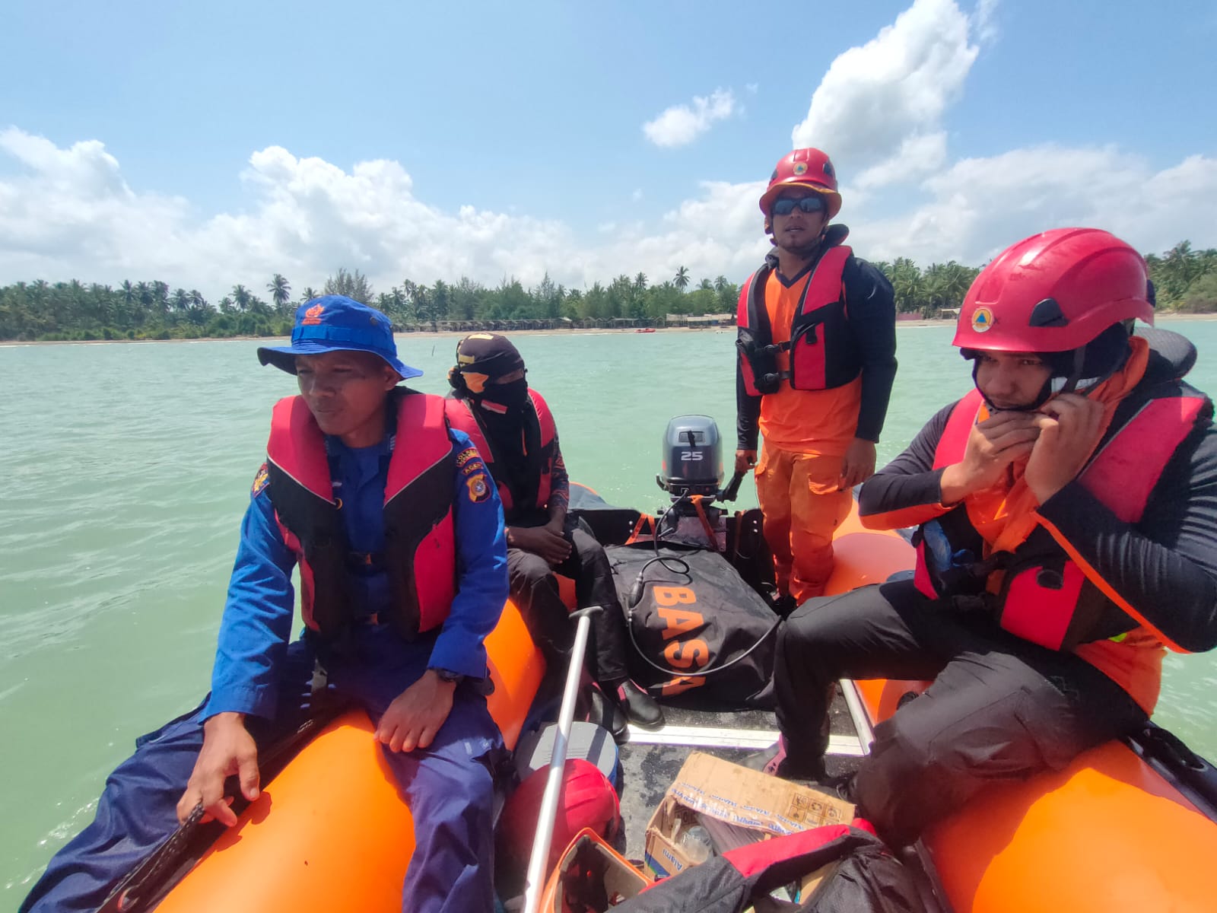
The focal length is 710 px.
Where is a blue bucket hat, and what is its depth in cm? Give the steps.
Pixel: (338, 334)
Edge pixels: (259, 348), (392, 335)
Size in the image = √((392 - 259)² + (348 - 335)²) = 134 px
Actual size ≈ 23.8 cm
Depth = focal length × actual size / size in the image = 710 × 23.8 / 134 = 126.1 cm
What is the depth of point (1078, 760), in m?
1.05
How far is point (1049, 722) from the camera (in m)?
1.05
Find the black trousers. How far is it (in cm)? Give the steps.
Pixel: (953, 716)
Edge pixels: (774, 676), (1135, 727)
Size in the image = √((1135 - 774)² + (727 - 676)²) = 365 px
Actual size ≈ 58.0 cm
Depth = focal length × actual size / size in the image = 710 × 58.0 / 365 = 112.8 cm
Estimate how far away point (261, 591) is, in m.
1.25
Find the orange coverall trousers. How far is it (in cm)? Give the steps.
Pixel: (801, 516)
Edge pixels: (796, 453), (806, 600)
Size in the image = √((806 - 796)² + (600 - 453)²) = 147 px
Actual size ≈ 42.3 cm
Depth = focal length × actual size / size in the image = 710 × 42.3 / 147 = 204.3 cm
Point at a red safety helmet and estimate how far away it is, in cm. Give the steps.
Pixel: (1056, 292)
Edge pixels: (958, 324), (1145, 268)
Size in the image = √((1145 - 958)² + (324 - 268)²) = 195 px
Actual size ≈ 29.0 cm
Depth = focal length × actual size / size in the image = 710 × 29.0 / 195 = 105.6 cm
